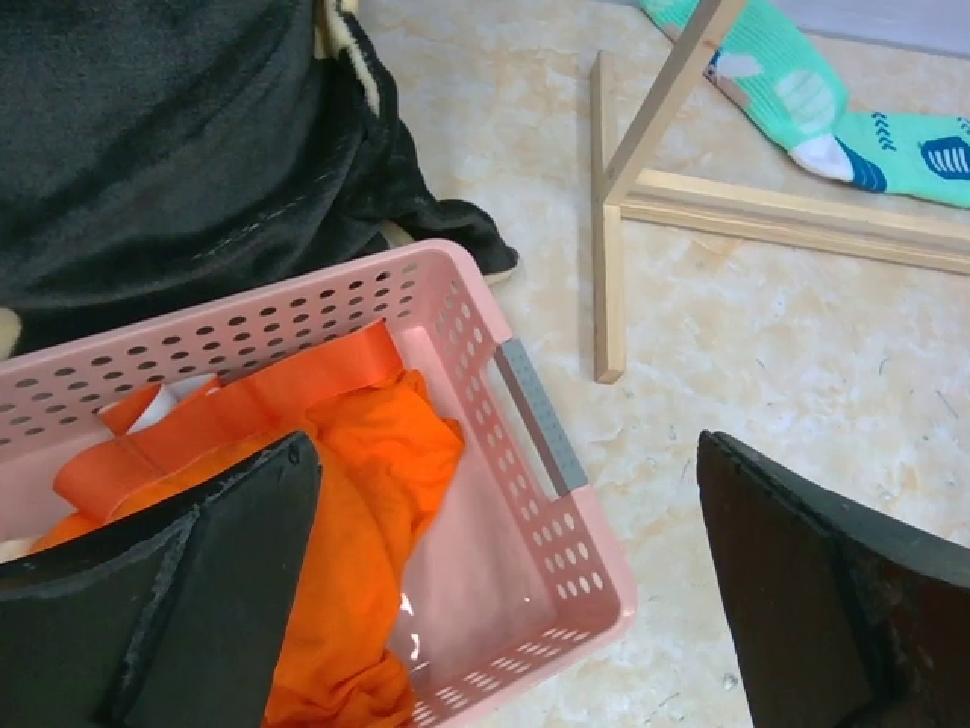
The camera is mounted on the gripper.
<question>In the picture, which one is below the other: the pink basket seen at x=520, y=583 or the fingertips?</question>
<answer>The pink basket seen at x=520, y=583.</answer>
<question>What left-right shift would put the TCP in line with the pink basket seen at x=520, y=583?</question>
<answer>0.8 centimeters to the right.</answer>
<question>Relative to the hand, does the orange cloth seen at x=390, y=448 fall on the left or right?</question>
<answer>Left.</answer>
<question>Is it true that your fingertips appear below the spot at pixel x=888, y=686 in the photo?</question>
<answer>No.</answer>
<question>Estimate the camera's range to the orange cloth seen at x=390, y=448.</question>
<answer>34.9 centimeters.</answer>
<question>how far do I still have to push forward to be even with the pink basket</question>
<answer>5.9 centimeters.</answer>
